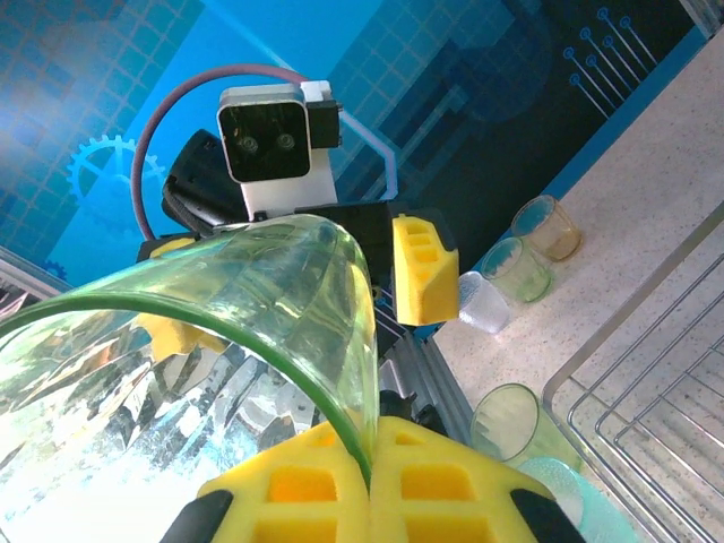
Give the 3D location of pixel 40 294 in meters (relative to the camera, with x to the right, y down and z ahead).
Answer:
(-0.532, 0.031, 0.721)

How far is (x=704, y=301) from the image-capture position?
0.437 m

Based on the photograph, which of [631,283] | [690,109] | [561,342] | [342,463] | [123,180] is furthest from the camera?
[123,180]

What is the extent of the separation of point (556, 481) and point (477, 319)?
0.316 meters

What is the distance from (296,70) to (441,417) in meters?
0.563

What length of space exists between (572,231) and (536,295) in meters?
0.103

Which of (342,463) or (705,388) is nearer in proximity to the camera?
(342,463)

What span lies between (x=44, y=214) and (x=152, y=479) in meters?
0.754

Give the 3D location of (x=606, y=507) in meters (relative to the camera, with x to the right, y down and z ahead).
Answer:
(0.187, 0.178, 0.337)

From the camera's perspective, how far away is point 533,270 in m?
0.629

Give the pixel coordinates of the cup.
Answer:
[226,339]

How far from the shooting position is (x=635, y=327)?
0.481 metres

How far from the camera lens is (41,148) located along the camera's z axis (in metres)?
0.667

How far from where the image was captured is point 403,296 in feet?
0.716

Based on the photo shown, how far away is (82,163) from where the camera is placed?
683 millimetres

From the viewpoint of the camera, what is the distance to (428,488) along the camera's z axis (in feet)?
0.233

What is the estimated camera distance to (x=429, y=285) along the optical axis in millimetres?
185
